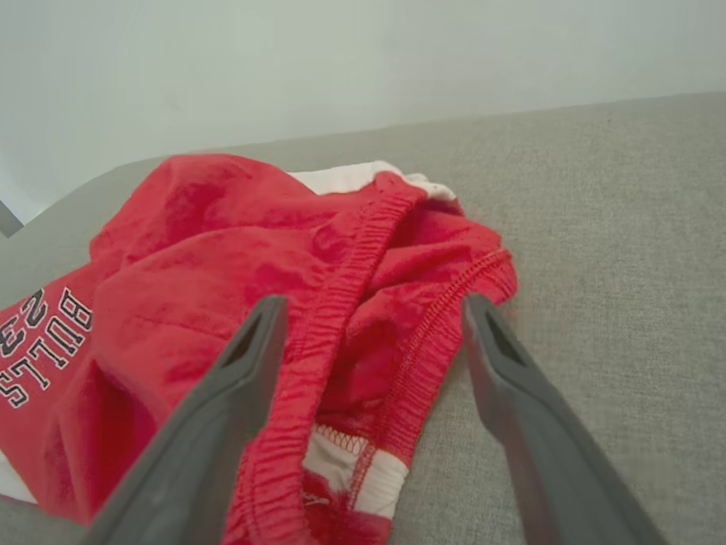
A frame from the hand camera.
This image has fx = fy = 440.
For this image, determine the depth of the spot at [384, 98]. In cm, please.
53.2 centimetres

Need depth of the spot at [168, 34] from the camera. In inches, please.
22.8 inches

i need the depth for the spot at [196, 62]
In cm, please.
59.5 centimetres

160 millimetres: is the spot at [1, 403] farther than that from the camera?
yep

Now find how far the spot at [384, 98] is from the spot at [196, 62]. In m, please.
0.270 metres

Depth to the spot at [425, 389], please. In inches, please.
6.1 inches

